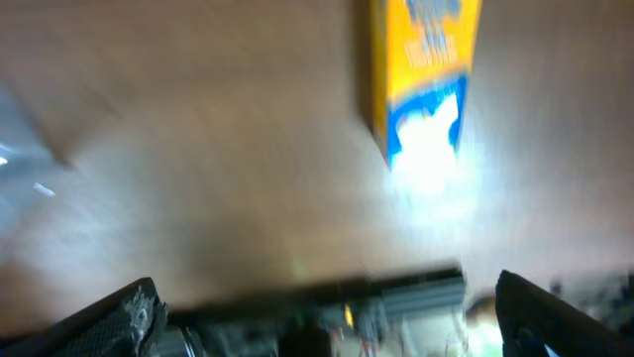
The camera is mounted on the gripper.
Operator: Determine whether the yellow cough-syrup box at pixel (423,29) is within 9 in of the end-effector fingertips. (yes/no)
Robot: yes
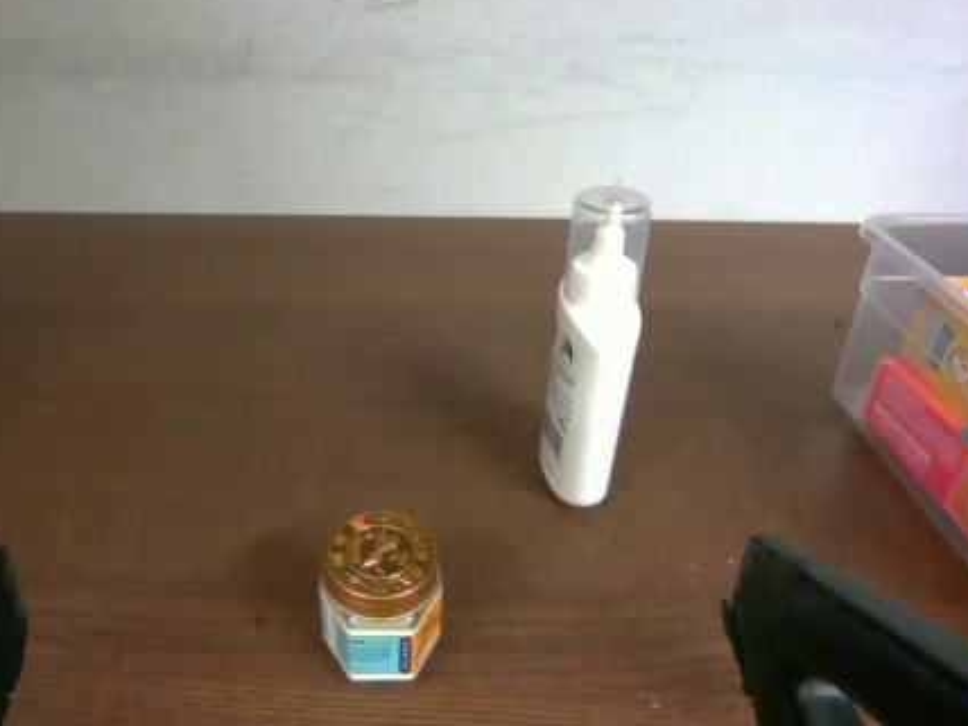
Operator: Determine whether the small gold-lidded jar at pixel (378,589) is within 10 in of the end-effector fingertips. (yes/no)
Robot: yes
